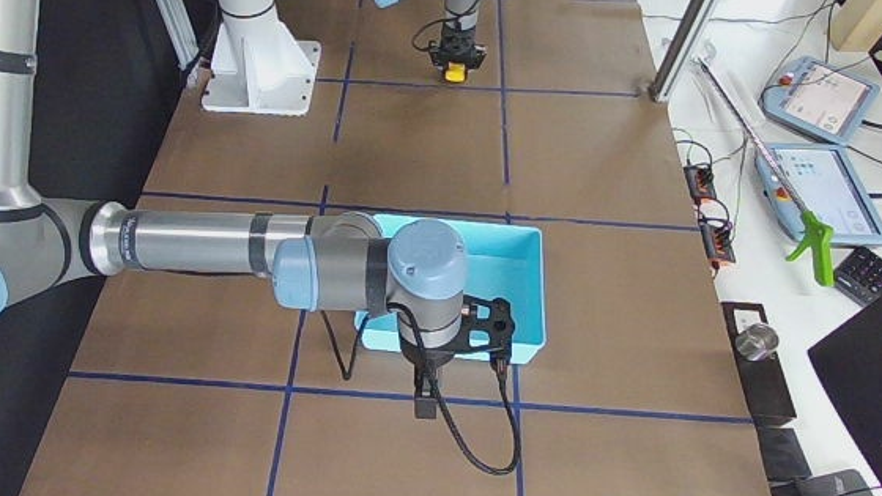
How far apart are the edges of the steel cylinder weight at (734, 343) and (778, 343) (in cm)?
8.8
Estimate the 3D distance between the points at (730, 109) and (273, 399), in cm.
136.6
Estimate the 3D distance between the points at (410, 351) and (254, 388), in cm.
45.8
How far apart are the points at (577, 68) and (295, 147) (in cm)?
76.1
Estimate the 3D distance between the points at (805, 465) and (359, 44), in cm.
134.2
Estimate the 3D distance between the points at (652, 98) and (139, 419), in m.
1.328
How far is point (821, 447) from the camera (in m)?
1.065
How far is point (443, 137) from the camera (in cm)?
137.1
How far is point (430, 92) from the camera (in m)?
1.459
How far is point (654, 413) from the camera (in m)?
1.003
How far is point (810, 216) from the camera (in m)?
1.266
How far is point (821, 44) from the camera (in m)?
1.725
